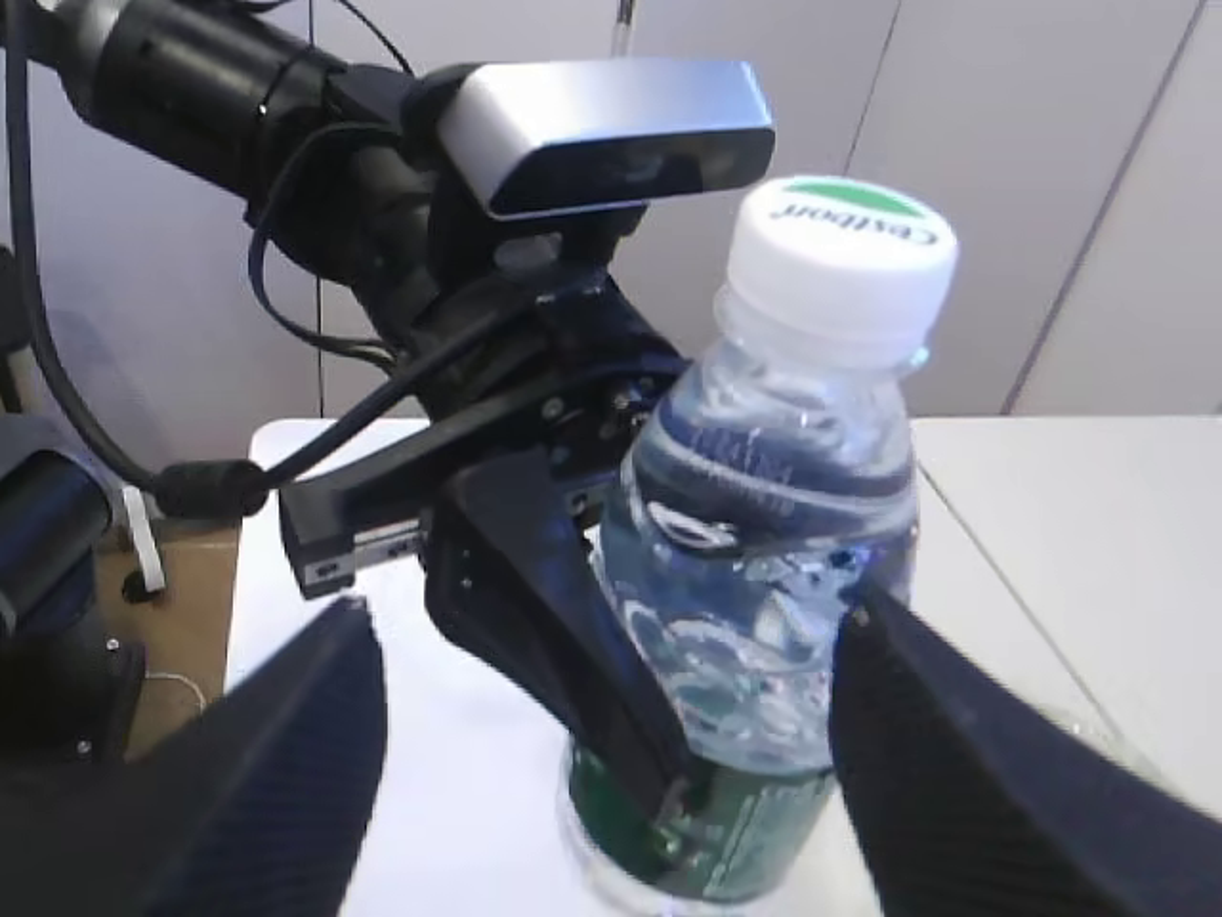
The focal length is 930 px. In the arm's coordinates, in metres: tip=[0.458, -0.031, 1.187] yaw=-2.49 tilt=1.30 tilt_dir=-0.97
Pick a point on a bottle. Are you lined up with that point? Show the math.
Bottle: at (785, 554)
Where the gripper would land if lowered vertically: below the image
Offset right in the image ≈ 0.045 m
Offset up in the image ≈ 0.049 m
Image right, in the arm's axes = (cos(yaw), sin(yaw)) = (cos(-2.49), sin(-2.49)) = (-0.795, -0.606)
Image up, in the arm's axes = (-sin(yaw), cos(yaw)) = (0.606, -0.795)
Move = offset right × image right + offset up × image up = 0.045 × (-0.795, -0.606) + 0.049 × (0.606, -0.795) = (-0.006, -0.066) m
Target = tip + move = (0.458, -0.031) + (-0.006, -0.066) = (0.452, -0.097) m
Distance to move = √((-0.006)² + (-0.066)²) = 0.066 m
Lined up (within 0.02 m)? 0.066 ≥ 0.02, so no
